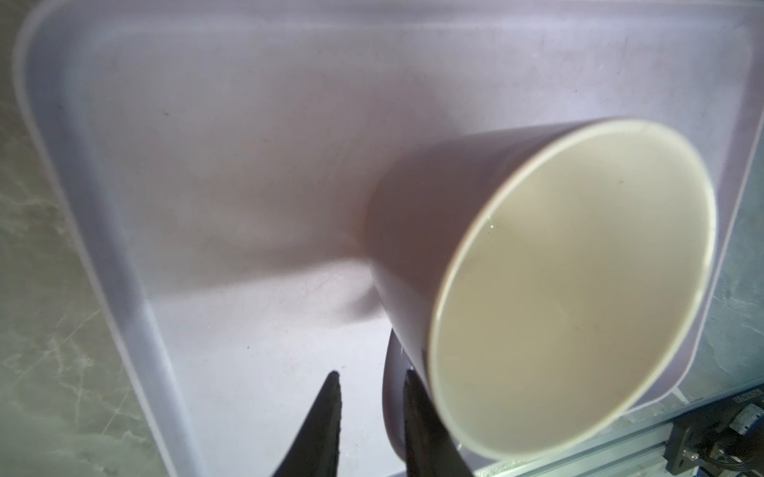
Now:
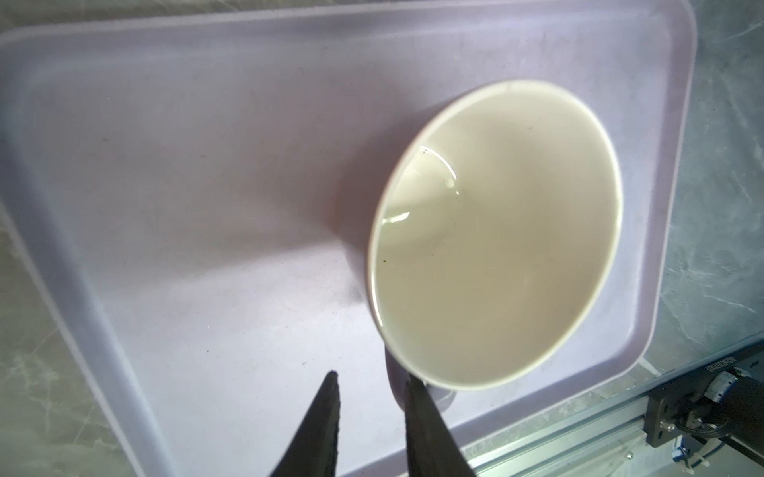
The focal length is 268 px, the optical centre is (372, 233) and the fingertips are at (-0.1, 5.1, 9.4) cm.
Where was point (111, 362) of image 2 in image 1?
[151, 355]
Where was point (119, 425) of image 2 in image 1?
[154, 419]
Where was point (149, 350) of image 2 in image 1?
[190, 345]
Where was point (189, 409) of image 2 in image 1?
[224, 407]
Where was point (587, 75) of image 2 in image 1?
[663, 86]
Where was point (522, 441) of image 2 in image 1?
[544, 460]
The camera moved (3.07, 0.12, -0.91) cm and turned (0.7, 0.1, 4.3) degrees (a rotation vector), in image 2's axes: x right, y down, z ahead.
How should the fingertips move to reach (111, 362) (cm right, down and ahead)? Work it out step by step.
Match in image 1: (151, 355)
Lens distortion: small
With the camera's turn undone = (151, 355) rotated by (-0.7, -0.1, -4.3) degrees = (159, 376)
Shift in x = 159 - 111 = 48 px
Pixels from centre = 159 - 372 = -213 px
Depth = (focal length * move right - pixels from centre * move ahead) / shift = (268 * 3.07 - (-213) * (-0.91)) / 48 = (822.76 - 193.83) / 48 = 628.93 / 48 = 13.1 cm
Right of the camera ~ -12.8 cm
Down from the camera ~ 5.9 cm
From the fingertips = (right, down, depth) - fingertips = (-12.8, 5.9, 13.1) - (-0.1, 5.1, 9.4) = (-12.7, 0.8, 3.7) cm
Between the fingers? no
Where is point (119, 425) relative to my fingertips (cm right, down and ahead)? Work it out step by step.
Match in image 1: (154, 419)
Lens distortion: small
With the camera's turn undone = (154, 419) rotated by (-0.7, -0.1, -4.3) degrees = (166, 440)
Shift in x = 166 - 119 = 47 px
Pixels from centre = 166 - 372 = -206 px
Depth = (focal length * move right - pixels from centre * move ahead) / shift = (268 * 3.07 - (-206) * (-0.91)) / 47 = (822.76 - 187.46) / 47 = 635.3 / 47 = 13.5 cm
Right of the camera ~ -12.8 cm
Down from the camera ~ 9.1 cm
From the fingertips = (right, down, depth) - fingertips = (-12.8, 9.1, 13.5) - (-0.1, 5.1, 9.4) = (-12.7, 4.0, 4.1) cm
Between the fingers? no
